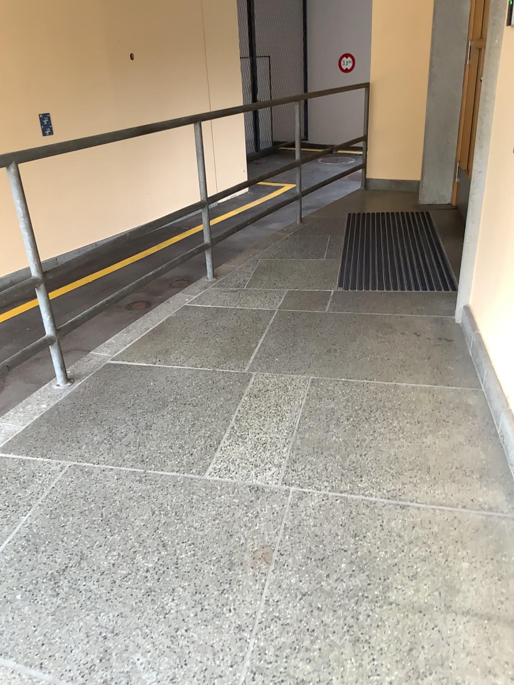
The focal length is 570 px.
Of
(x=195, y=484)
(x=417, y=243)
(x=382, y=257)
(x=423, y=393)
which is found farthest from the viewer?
(x=417, y=243)

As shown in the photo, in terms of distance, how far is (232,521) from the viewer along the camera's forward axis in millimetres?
1634

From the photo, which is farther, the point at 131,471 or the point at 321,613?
the point at 131,471

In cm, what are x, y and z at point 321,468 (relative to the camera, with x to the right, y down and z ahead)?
(21, 43, 183)

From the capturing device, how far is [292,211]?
4.57 m

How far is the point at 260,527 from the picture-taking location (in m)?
1.61

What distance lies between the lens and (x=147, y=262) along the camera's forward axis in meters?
2.84

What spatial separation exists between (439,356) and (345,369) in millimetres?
421

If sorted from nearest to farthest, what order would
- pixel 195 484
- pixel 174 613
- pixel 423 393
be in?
pixel 174 613 < pixel 195 484 < pixel 423 393

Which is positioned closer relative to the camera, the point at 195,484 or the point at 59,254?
the point at 195,484

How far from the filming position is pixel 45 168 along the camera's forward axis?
7.15 feet

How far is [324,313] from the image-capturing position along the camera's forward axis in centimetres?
294

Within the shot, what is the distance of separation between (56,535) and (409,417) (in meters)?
1.24

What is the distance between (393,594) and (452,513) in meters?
0.34

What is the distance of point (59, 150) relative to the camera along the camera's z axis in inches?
86.5

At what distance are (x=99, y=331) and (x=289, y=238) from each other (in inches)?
78.6

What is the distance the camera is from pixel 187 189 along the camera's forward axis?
3125mm

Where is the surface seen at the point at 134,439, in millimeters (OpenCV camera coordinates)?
(-435, 371, 2027)

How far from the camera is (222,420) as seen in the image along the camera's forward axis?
83.1 inches

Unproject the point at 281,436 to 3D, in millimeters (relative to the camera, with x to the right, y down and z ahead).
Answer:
(89, 357, 2002)

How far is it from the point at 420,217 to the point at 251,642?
3.89m

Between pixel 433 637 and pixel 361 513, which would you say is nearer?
pixel 433 637

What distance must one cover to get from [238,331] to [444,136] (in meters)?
2.80
